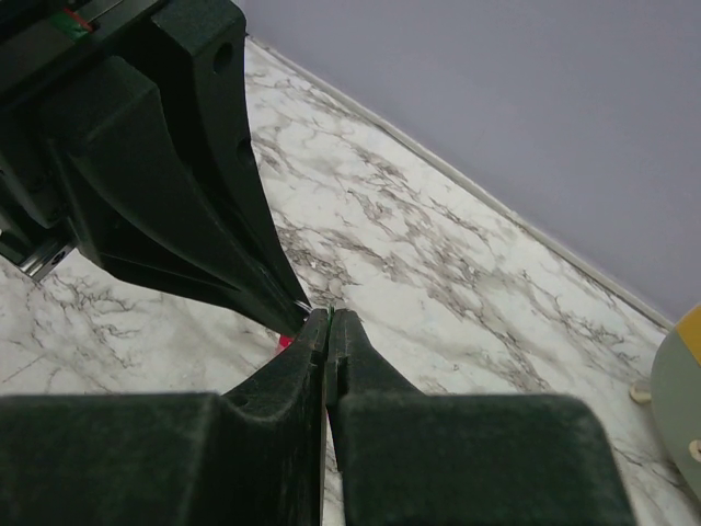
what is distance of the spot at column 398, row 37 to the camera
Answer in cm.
About 66.1 cm
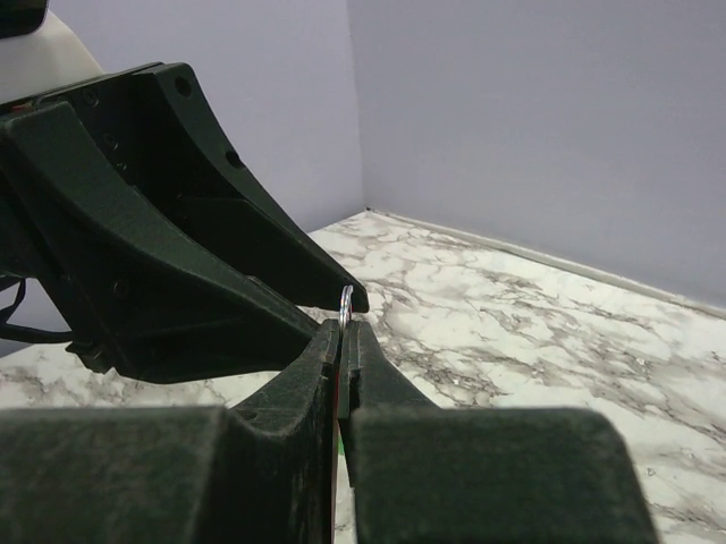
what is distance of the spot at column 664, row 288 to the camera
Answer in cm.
About 61.6 cm
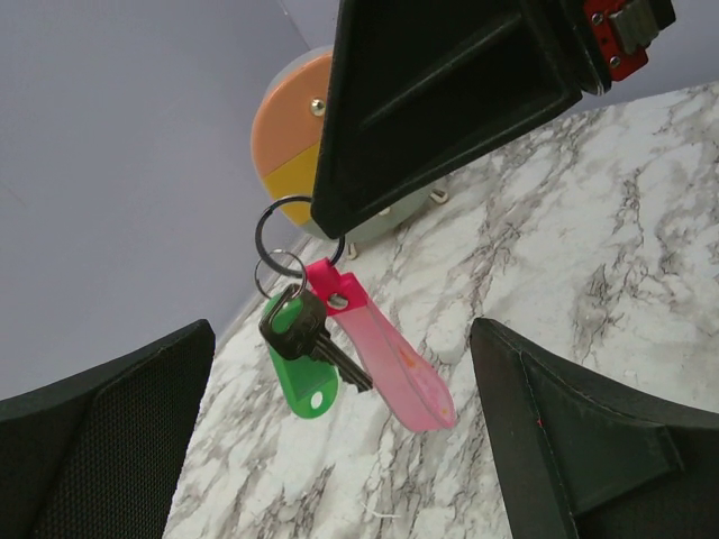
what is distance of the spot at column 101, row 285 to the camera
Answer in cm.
About 59.4 cm
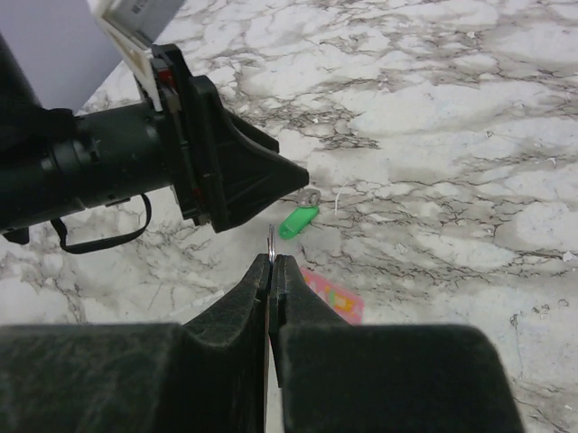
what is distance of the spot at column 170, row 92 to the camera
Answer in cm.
About 19.5 cm
